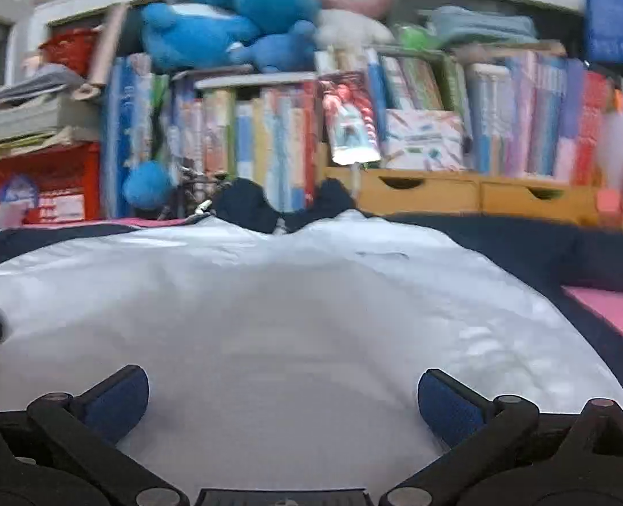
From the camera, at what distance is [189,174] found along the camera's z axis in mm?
672

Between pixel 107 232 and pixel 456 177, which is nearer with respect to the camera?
pixel 107 232

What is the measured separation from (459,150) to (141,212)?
503 mm

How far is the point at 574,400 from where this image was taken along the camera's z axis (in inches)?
5.16

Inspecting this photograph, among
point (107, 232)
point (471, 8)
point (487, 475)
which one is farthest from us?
point (471, 8)

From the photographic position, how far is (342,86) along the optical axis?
659mm

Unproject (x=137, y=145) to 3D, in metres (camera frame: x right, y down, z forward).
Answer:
(-0.279, -0.178, 0.642)

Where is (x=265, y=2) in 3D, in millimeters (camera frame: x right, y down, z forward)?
(-69, -410, 614)

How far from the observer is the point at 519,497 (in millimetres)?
52

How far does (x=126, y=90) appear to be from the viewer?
0.624 meters

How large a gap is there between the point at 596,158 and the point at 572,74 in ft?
0.498

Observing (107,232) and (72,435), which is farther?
(107,232)

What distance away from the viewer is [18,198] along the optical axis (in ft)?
2.114

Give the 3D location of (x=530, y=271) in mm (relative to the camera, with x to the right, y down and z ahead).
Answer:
(174, 13, 309)

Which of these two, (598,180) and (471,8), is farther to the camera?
(471,8)

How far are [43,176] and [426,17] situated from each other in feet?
2.478

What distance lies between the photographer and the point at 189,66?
649mm

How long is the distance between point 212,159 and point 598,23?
2.425 feet

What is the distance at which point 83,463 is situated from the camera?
5.9 cm

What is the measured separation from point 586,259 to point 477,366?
0.789 feet

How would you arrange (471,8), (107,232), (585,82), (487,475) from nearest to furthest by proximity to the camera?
(487,475) → (107,232) → (585,82) → (471,8)

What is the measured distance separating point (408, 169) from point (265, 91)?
257 mm

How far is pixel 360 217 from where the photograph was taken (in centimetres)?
50.0
